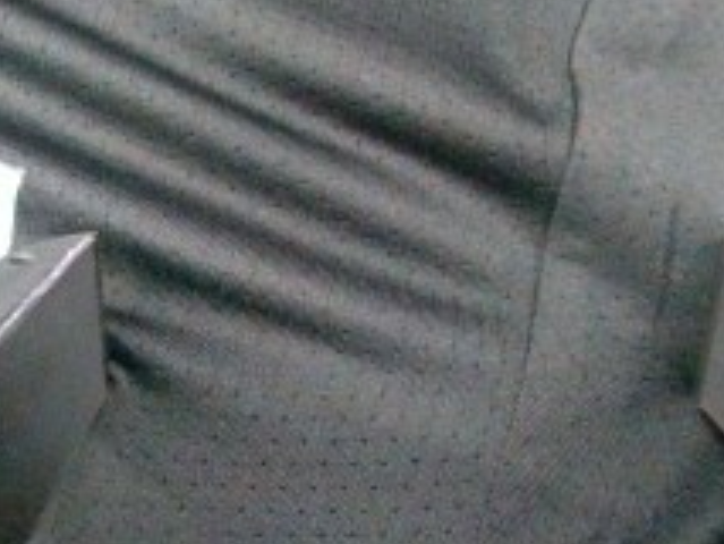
Please determine how far apart the point at [134, 338] and the point at [355, 447] are. Use centimetres. 4 centimeters
What is the depth value of the point at [698, 15]? Use centimetres. 13 centimeters
In this picture, how far from the camera is the point at [134, 338]? Use centimetres. 11 centimeters
How far is the point at [548, 52] from me, looking through this camera? Use centimetres. 12 centimeters
camera to the point at [433, 141] distance pls
Use centimetres. 12 centimeters
